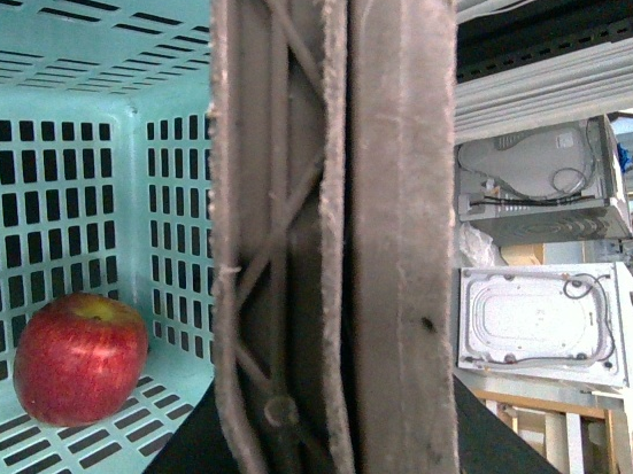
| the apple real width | 72 mm |
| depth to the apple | 255 mm |
